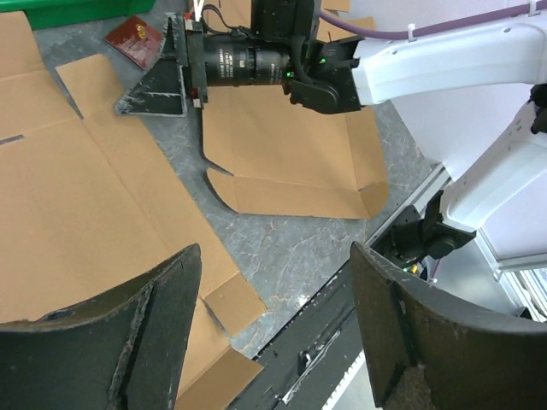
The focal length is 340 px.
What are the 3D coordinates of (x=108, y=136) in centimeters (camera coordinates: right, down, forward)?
(-20.2, -8.3, 39.7)

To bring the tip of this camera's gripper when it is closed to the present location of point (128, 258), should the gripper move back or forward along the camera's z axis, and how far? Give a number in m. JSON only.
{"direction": "forward", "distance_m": 0.219}

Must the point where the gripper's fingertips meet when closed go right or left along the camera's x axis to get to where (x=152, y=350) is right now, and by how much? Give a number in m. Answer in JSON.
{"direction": "left", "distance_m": 0.032}

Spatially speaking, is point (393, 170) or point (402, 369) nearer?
point (402, 369)

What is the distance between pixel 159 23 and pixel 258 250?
0.359 metres

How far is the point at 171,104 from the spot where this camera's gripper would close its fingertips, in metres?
0.277

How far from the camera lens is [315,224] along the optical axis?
0.538 meters

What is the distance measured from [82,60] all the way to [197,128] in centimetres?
15.4

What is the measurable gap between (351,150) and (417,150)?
0.231 m

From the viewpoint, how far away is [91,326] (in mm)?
62

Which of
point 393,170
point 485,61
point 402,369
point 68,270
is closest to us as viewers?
point 402,369

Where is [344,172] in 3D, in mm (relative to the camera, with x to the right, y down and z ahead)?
(120, -61, 612)

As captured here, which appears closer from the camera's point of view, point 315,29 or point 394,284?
point 394,284

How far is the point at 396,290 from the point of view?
0.298 feet

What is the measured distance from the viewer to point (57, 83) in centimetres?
38.2

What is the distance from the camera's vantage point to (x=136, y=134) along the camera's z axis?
416 mm

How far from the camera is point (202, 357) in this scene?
1.254ft

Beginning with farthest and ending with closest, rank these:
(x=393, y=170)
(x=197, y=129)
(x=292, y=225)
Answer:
(x=393, y=170), (x=292, y=225), (x=197, y=129)

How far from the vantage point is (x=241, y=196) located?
467 mm

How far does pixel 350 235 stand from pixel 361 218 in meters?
0.036

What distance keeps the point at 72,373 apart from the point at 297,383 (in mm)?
434

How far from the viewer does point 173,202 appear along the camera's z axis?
1.361 feet

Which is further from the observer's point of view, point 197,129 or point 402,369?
point 197,129

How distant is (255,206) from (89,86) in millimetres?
251

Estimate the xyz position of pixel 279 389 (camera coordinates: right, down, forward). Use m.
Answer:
(0.001, 0.233, 0.421)

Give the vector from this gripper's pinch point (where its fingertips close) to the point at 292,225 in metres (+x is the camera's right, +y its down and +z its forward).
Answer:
(0.024, 0.010, 0.362)

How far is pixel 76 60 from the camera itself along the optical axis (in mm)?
401
